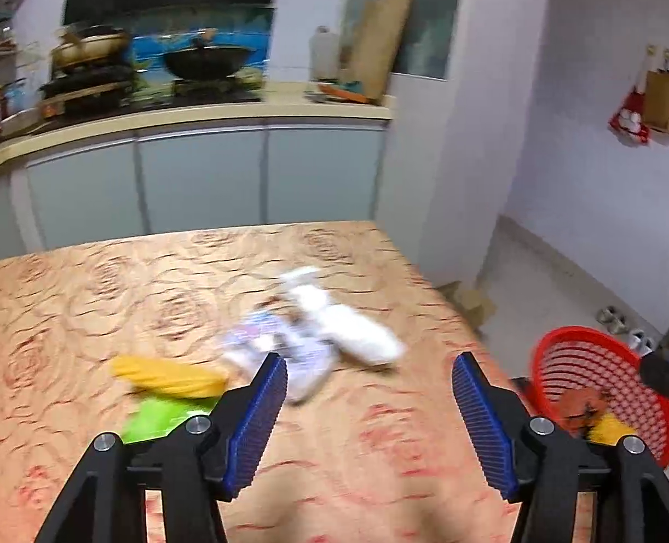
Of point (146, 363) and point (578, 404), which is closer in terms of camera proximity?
point (146, 363)

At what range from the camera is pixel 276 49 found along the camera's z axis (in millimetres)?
1191

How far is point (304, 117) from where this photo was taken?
88.8 centimetres

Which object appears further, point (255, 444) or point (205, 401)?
point (205, 401)

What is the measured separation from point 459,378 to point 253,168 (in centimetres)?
91.7

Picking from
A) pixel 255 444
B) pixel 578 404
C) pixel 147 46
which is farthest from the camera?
pixel 147 46

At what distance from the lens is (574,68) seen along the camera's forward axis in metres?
1.386

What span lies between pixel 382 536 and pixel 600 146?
7.021ft

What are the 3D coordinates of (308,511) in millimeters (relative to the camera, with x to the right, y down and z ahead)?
(-18, 136, 157)

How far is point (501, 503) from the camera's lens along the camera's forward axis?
157 mm

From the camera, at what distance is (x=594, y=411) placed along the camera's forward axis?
0.268 m

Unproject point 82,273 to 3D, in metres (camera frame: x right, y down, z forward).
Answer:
(-0.297, 0.000, 0.314)

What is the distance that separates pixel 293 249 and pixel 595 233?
6.515 feet

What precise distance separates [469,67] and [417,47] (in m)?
0.217

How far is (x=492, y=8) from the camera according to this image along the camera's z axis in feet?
1.953

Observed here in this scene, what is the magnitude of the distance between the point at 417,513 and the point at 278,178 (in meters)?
0.930

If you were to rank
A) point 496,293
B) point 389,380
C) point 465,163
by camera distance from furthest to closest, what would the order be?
point 496,293 → point 465,163 → point 389,380

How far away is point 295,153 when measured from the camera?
3.083 feet

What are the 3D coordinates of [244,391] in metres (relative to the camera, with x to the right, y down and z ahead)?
(-0.027, 0.035, 0.092)

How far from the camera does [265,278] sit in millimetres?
343

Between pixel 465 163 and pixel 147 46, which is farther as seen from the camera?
pixel 147 46

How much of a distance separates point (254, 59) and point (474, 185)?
1.025 metres

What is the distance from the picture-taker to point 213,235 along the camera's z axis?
40.3 centimetres
